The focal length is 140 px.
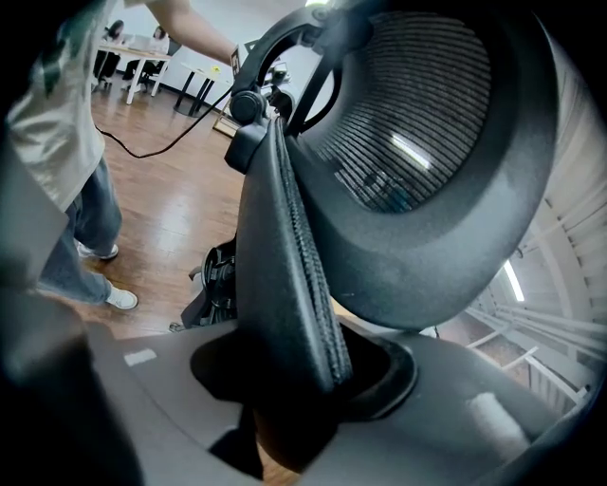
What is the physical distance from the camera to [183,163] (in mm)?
1136

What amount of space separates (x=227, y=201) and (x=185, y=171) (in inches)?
22.14

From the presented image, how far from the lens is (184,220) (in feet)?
3.17

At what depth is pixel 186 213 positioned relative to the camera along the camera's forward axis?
100.1 cm

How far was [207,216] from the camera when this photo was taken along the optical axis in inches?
45.50

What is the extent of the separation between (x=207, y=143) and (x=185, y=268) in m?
1.82

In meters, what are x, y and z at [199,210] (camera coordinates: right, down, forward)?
(-0.976, -0.304, 1.120)

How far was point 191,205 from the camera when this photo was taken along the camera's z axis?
106.5cm

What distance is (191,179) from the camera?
114.9cm

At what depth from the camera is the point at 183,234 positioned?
3.010 feet

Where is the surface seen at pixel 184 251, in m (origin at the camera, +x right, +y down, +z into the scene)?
(-0.907, 0.058, 0.878)

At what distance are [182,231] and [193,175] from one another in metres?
0.71

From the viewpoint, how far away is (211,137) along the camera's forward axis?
1.65 metres
